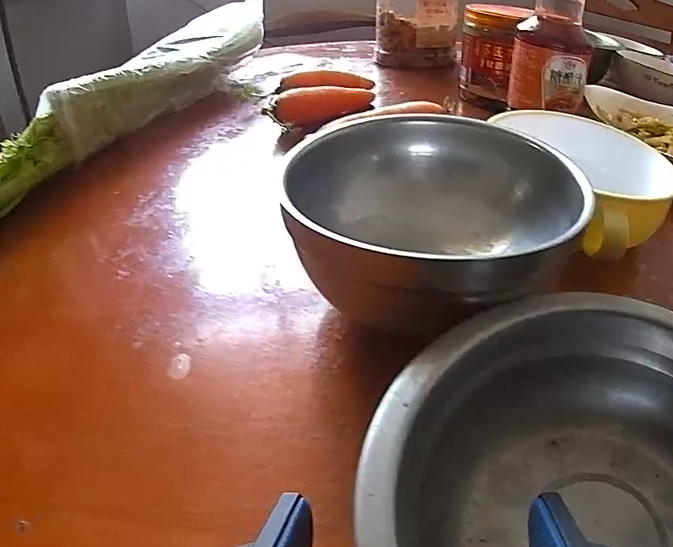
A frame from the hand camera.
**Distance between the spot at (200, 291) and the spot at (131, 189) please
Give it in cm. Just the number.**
15.8

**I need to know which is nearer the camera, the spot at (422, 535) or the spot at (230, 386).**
spot at (422, 535)

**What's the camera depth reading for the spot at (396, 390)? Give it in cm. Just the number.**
12.0

